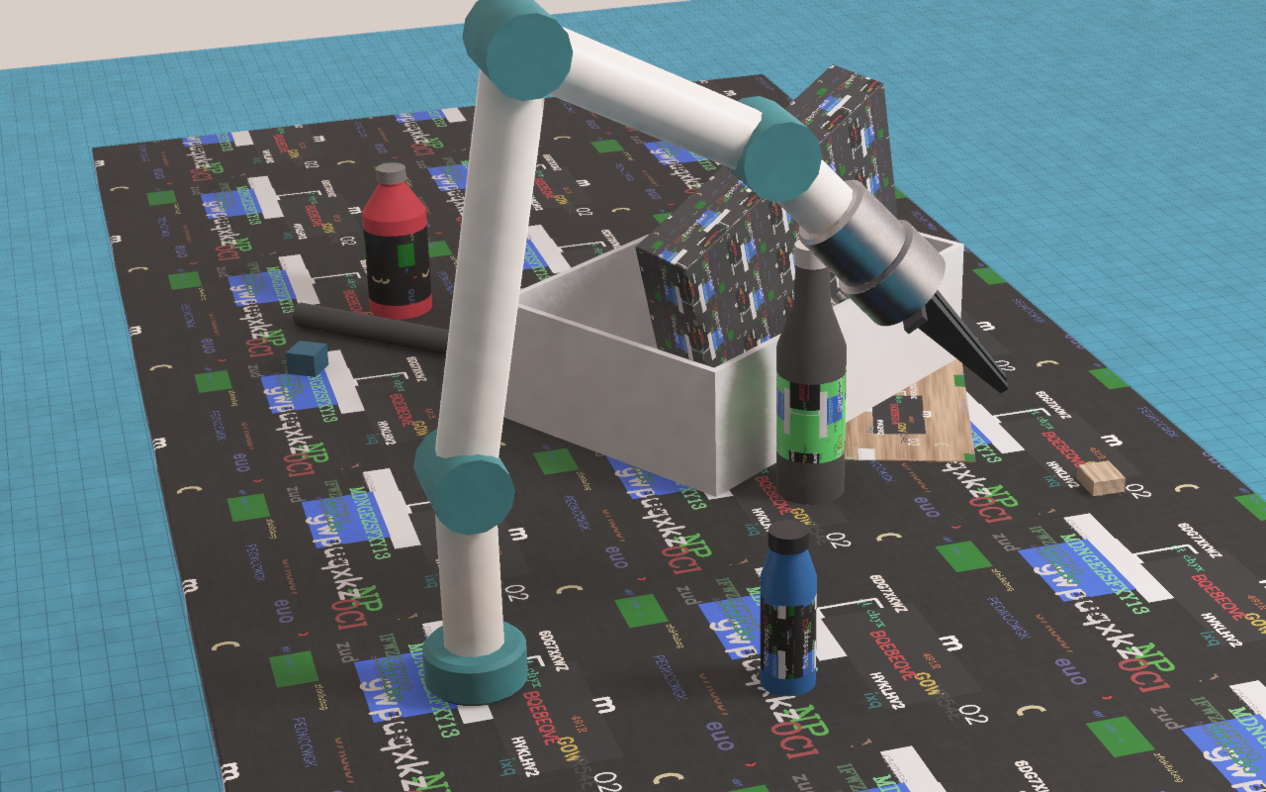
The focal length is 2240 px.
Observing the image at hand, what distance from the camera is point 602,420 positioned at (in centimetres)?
202.6

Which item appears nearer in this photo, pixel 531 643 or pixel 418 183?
pixel 531 643

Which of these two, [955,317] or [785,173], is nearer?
[785,173]

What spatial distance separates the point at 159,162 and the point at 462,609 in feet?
4.379

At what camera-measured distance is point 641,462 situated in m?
2.011

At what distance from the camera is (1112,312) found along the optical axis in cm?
447.6

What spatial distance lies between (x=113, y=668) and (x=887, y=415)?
165.8 centimetres

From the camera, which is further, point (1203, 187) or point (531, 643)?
point (1203, 187)

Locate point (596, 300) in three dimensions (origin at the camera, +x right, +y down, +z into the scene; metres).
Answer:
(-0.035, -0.093, 2.167)

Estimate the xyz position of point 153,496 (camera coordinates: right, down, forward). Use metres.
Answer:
(-0.826, 0.173, 3.854)

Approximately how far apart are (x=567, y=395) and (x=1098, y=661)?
1.886 feet

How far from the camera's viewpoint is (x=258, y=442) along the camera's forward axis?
6.841 ft

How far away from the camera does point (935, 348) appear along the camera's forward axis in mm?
2177

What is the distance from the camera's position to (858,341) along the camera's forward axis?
81.42 inches

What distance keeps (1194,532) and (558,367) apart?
22.88 inches

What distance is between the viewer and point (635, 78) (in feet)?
5.026

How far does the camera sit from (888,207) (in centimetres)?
212.8

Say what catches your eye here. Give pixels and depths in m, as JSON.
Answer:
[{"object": "bottle", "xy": [787, 612], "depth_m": 1.641}]
